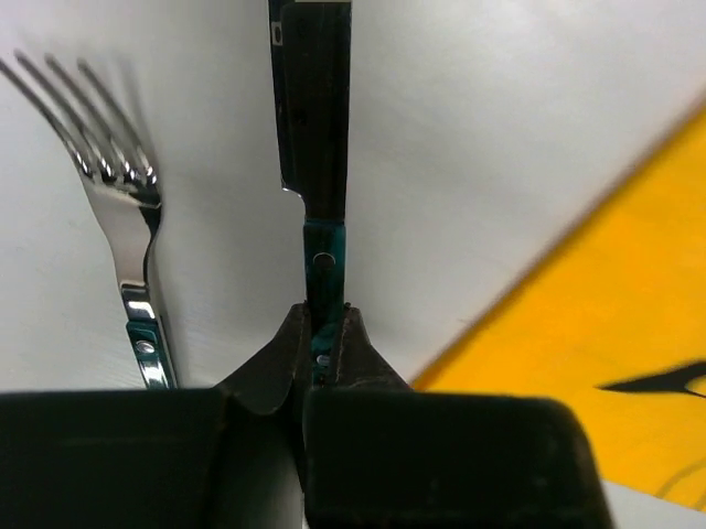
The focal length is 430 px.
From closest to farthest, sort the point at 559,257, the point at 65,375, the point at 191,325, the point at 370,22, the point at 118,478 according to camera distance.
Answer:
the point at 118,478 → the point at 370,22 → the point at 559,257 → the point at 191,325 → the point at 65,375

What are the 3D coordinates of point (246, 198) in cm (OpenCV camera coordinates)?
(-3.1, -2.2, 13.6)

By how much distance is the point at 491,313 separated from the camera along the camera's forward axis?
0.16 meters

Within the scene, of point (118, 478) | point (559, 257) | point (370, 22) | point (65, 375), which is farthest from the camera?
point (65, 375)

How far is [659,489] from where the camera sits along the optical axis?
0.25 meters

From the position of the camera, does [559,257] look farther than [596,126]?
Yes

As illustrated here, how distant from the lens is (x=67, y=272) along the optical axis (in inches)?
6.27

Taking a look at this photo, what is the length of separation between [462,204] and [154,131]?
0.09m

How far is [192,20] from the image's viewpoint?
0.342 ft

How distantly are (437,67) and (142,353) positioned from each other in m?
0.15

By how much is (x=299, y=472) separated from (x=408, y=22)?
0.330ft

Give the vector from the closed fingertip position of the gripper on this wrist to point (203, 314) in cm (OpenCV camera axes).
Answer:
(-5.0, 0.1, 2.1)

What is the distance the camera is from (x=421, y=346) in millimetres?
178

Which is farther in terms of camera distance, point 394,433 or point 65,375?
point 65,375

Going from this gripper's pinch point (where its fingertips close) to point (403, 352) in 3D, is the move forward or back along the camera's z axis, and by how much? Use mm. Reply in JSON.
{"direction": "forward", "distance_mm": 32}

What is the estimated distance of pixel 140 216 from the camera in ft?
0.46

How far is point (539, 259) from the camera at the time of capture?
5.80 inches

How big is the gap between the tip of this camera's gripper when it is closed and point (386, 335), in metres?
0.04

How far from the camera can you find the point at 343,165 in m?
0.11

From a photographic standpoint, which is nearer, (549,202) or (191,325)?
(549,202)

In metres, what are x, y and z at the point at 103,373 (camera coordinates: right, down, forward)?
(-0.112, 0.048, 0.198)

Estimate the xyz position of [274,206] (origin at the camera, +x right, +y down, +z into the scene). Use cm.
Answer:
(-2.2, -2.0, 13.7)

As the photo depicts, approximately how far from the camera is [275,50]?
0.311 ft

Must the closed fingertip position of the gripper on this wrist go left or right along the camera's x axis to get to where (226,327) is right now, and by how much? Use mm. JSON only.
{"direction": "left", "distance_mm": 42}

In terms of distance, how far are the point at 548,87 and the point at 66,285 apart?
17.6cm

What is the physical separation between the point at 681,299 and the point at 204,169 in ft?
0.56

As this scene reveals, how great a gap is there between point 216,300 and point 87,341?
0.221ft
